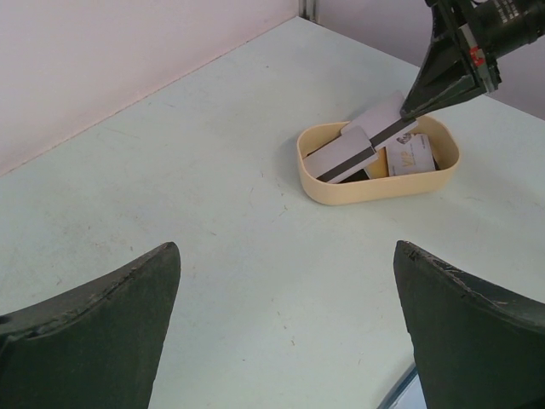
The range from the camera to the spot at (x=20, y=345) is 64mm.
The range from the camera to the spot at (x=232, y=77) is 599mm.
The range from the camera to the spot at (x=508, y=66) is 557mm.
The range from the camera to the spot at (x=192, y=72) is 612mm.
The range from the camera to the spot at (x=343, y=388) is 307mm.
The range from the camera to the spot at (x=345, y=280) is 368mm.
